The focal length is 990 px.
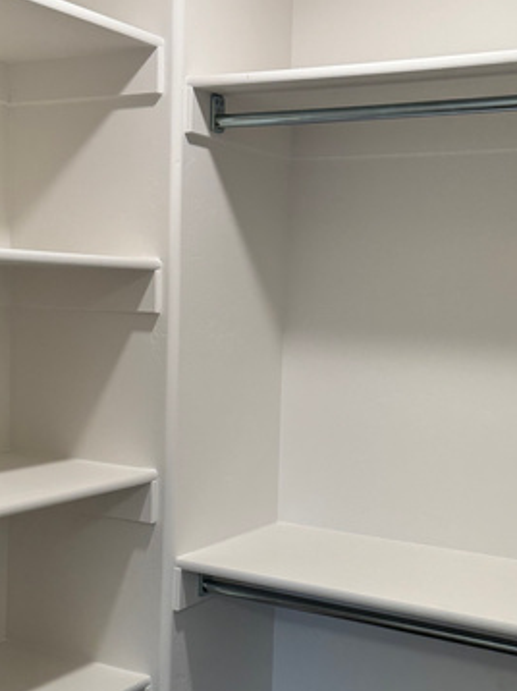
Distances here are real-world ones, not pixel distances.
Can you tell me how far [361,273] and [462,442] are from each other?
1.45 ft

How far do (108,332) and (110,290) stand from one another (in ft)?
0.29

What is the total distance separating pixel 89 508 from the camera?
6.84ft

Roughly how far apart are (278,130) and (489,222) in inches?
21.0

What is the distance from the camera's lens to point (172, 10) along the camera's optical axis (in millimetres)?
1938

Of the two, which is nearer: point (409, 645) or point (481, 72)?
point (481, 72)

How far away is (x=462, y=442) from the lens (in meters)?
2.10

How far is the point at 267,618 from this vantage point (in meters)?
2.31

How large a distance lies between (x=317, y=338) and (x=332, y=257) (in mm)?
190

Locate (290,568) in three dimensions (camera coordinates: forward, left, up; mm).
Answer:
(1933, -64, -441)

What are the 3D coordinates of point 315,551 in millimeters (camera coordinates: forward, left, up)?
(2082, -122, -438)

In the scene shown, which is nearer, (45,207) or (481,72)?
(481,72)

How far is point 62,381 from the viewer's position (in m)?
2.13

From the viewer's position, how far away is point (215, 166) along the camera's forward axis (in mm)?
2059

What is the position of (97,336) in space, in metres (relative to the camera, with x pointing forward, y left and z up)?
(2.07, 0.33, 0.02)

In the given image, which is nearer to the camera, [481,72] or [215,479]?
[481,72]

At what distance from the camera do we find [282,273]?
230 cm

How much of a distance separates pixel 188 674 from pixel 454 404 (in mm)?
803

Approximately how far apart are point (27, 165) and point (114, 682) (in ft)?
3.60

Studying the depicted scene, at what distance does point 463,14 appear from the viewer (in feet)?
6.80

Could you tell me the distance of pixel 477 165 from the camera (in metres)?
2.06
